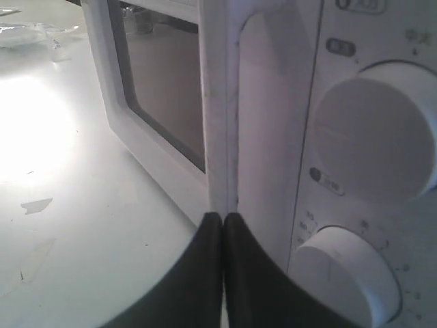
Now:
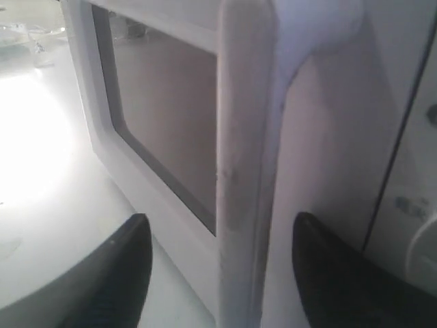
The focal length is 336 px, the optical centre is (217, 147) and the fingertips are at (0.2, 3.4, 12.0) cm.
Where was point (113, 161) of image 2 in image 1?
[128, 132]
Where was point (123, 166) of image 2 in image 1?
[137, 134]
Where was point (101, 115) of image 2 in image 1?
[116, 93]
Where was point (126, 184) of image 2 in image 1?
[139, 150]
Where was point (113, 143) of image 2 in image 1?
[128, 116]
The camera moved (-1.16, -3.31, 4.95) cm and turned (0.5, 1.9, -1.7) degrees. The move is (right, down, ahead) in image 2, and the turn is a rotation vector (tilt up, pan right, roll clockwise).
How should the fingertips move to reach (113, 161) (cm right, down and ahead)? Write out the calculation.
Same point in image 1: (128, 132)
Lens distortion: small
Corrected for the turn = (128, 132) rotated by (-0.5, -1.9, 1.7) degrees = (116, 132)
Disparity in y = 132 - 161 = -29 px
Pixels from centre = 132 - 147 = -15 px
Depth = (focal length × move down - pixels from centre × move ahead) / disparity = (336 × (-3.31) - (-15) × 4.95) / (-29) = (-1112.16 - (-74.25)) / (-29) = -1037.91 / (-29) = 35.8 cm
Right of the camera = (x - centre x) × depth / focal length = (113 - 217) × 35.8 / 336 = -11.1 cm
Down from the camera = (y - centre y) × depth / focal length = (161 - 147) × 35.8 / 336 = 1.5 cm
From the fingertips = (right, down, depth) - fingertips = (-11.1, 1.5, 35.8) - (0.2, 3.4, 12.0) = (-11.3, -1.9, 23.8) cm
Between the fingers? no
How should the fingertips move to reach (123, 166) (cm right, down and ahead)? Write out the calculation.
Same point in image 1: (137, 134)
Lens distortion: small
Corrected for the turn = (137, 134) rotated by (-0.5, -1.9, 1.7) degrees = (126, 134)
Disparity in y = 134 - 166 = -32 px
Pixels from centre = 134 - 147 = -13 px
Depth = (focal length × move down - pixels from centre × move ahead) / disparity = (336 × (-3.31) - (-13) × 4.95) / (-32) = (-1112.16 - (-64.35)) / (-32) = -1047.81 / (-32) = 32.7 cm
Right of the camera = (x - centre x) × depth / focal length = (123 - 217) × 32.7 / 336 = -9.1 cm
Down from the camera = (y - centre y) × depth / focal length = (166 - 147) × 32.7 / 336 = 1.8 cm
From the fingertips = (right, down, depth) - fingertips = (-9.1, 1.8, 32.7) - (0.2, 3.4, 12.0) = (-9.3, -1.6, 20.7) cm
Between the fingers? no
